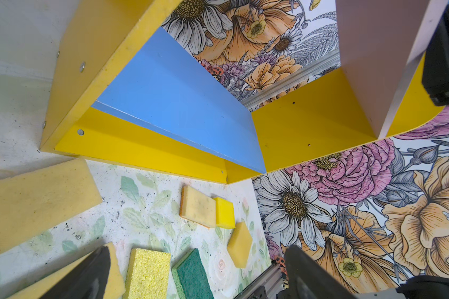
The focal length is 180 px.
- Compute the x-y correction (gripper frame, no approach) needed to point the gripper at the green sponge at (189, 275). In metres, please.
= 0.015 to the left / 0.274 down
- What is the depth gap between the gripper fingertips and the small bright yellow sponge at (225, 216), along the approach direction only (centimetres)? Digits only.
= 32.1
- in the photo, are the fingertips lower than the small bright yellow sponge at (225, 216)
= yes
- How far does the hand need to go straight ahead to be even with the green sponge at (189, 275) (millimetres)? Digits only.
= 158
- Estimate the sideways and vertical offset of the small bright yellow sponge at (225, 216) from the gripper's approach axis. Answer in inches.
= 3.2 to the right / 11.4 down
